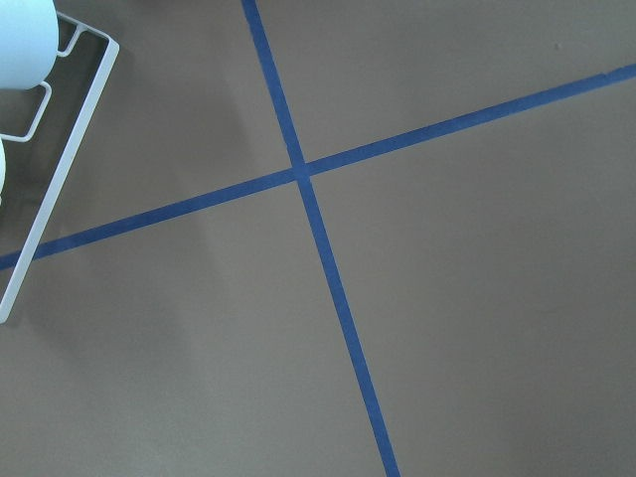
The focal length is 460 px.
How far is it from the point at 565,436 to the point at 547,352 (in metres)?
0.068

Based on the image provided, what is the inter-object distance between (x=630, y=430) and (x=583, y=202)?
0.180 m

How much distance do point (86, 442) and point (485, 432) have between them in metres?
0.304

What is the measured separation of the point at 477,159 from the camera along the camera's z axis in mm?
341

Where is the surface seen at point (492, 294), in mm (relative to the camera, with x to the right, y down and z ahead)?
(130, 40, 347)

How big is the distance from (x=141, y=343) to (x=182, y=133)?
0.160 m

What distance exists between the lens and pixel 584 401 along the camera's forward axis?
35.1 cm

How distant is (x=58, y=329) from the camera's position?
0.347 metres

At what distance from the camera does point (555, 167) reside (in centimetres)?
34.1

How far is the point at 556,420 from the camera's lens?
0.352 metres

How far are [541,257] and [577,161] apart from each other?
76mm

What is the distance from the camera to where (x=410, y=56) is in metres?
0.337

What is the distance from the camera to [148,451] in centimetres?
35.2

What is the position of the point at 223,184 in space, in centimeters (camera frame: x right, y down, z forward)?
(-7.0, -4.2, 34.1)

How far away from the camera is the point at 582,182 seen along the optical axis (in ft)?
1.122

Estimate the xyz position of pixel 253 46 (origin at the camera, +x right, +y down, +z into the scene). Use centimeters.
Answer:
(-4.7, -14.2, 33.6)

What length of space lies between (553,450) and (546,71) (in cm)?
28.6

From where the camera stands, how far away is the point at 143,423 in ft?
1.152
